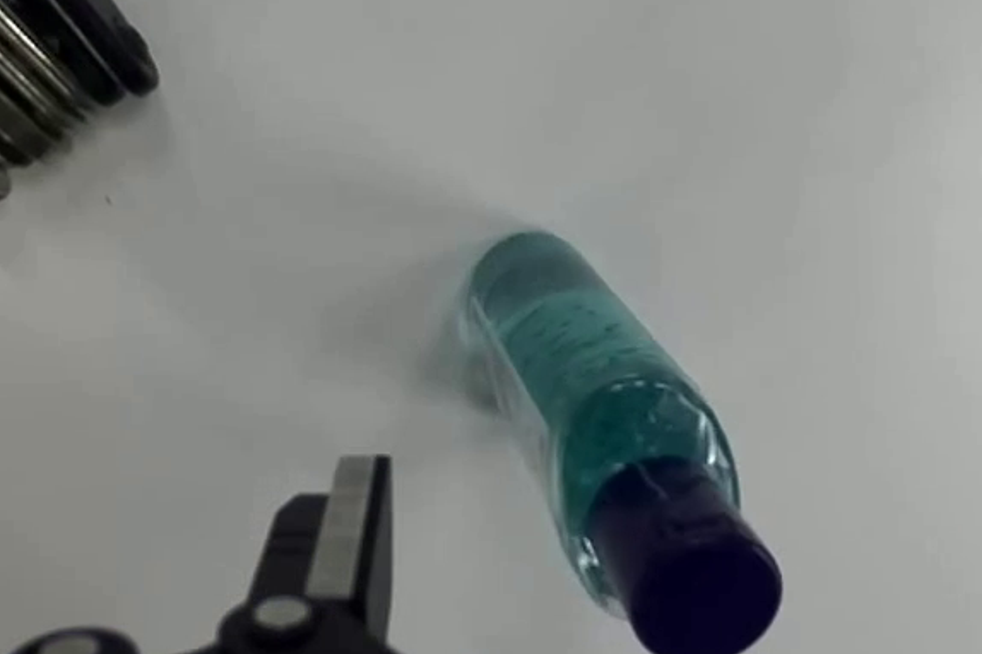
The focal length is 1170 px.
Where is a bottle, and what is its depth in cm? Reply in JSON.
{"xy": [620, 434], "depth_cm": 19.0}
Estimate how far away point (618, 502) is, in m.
0.185
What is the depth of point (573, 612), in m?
0.311
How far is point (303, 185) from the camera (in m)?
0.255
